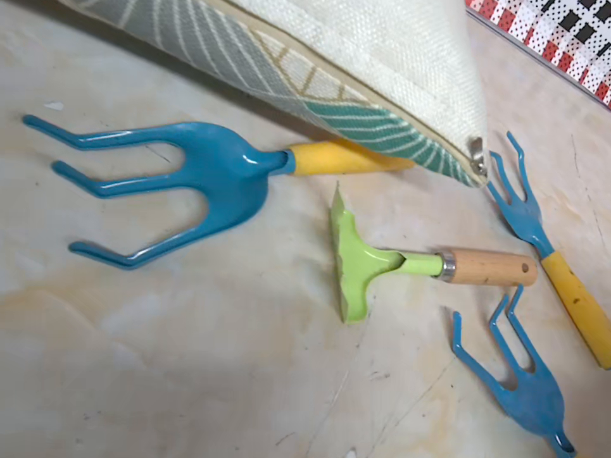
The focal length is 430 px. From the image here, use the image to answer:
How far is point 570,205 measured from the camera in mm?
394

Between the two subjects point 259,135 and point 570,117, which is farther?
point 570,117

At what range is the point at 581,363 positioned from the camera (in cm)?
29.5

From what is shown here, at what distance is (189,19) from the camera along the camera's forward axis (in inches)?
7.85

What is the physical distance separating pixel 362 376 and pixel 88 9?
201mm

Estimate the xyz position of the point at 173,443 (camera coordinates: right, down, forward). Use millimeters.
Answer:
(-54, 87, 196)

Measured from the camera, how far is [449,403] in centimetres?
24.3

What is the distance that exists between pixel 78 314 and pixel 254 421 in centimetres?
8.7

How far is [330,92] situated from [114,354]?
0.145m

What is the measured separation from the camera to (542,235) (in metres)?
0.331

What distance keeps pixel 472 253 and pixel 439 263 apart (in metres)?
0.028

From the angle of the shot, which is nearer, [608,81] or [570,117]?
[570,117]

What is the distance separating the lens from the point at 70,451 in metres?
0.187

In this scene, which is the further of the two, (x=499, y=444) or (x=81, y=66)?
(x=81, y=66)

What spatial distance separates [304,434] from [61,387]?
0.335 ft

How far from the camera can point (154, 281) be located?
23.0cm

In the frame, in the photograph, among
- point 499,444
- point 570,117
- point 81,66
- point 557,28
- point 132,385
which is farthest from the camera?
point 557,28

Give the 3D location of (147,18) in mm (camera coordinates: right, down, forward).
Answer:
(-60, -79, 208)

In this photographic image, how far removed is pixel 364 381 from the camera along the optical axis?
234 mm

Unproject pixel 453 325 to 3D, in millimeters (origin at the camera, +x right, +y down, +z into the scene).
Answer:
(99, 61, 269)

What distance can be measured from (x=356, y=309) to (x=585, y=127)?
0.432 metres

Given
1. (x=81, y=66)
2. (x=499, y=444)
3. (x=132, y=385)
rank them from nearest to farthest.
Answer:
(x=132, y=385), (x=499, y=444), (x=81, y=66)

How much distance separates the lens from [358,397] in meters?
0.229
